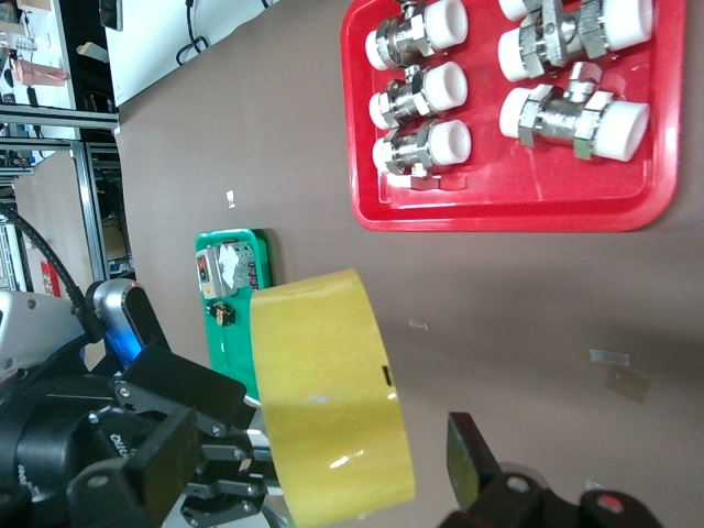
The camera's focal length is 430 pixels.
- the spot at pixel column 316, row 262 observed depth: 65.4 cm
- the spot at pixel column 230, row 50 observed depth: 74.5 cm
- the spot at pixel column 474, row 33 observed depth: 40.8 cm
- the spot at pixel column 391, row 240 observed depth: 53.3 cm
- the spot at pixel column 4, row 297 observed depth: 24.9 cm
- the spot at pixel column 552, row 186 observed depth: 37.6 cm
